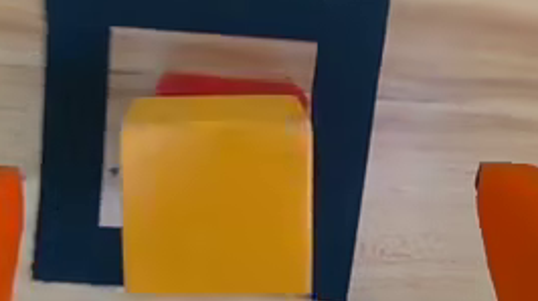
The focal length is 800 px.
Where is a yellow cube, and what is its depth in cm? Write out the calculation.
Position in the image: (217, 213)
Opposite edges: (217, 97), (217, 295)
Apparent size = 295 − 97 = 198 px
Physical size ≈ 4.3 cm
Depth = focal length × physical size ÷ apparent size = 800 × 4.3 ÷ 198 = 17.4 cm
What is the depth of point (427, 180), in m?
0.249
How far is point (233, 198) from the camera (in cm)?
16.8
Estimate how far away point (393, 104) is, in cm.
24.5
